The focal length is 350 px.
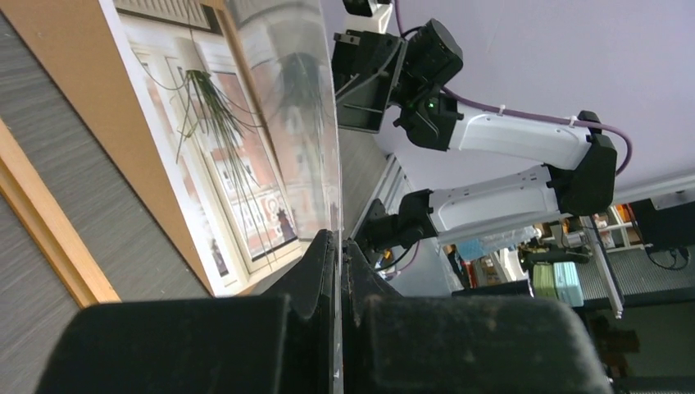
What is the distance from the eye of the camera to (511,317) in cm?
3.4

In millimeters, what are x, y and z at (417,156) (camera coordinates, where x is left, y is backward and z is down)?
(-187, -946, -111)

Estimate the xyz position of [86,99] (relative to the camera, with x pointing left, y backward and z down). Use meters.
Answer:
(0.256, -0.344, -0.096)

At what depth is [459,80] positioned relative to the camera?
2.623 feet

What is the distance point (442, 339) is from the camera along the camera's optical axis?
0.032m

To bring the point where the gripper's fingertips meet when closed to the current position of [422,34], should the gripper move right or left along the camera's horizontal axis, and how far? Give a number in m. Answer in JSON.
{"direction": "right", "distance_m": 0.094}

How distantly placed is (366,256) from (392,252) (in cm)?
10.2

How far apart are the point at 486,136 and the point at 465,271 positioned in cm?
70.5

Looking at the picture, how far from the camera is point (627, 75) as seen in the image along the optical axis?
2.302ft

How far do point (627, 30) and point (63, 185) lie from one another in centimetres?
90.9

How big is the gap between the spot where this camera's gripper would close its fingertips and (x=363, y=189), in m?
0.622

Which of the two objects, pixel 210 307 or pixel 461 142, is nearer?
pixel 210 307

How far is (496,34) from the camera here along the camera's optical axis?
0.729 metres

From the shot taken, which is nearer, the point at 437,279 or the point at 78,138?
the point at 78,138

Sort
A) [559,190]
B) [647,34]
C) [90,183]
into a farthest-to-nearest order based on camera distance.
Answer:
[647,34] > [559,190] > [90,183]

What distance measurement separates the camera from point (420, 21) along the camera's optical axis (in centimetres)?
75.6

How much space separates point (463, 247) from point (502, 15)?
64.2 centimetres

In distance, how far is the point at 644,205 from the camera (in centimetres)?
89.7

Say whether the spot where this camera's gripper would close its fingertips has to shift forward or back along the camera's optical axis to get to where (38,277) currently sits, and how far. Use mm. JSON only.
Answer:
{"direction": "forward", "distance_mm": 129}

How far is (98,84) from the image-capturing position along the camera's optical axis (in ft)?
1.175

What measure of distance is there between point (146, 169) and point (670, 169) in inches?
39.45

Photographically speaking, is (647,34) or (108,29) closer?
(108,29)

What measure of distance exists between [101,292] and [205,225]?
0.440 feet

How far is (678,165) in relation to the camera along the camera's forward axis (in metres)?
0.760

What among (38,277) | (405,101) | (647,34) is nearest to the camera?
(38,277)

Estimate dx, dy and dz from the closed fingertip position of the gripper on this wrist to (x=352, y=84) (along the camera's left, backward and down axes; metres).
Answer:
(-0.008, -0.209, -0.133)

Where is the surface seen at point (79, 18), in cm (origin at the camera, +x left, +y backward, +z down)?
(27.7, -36.3, -18.6)
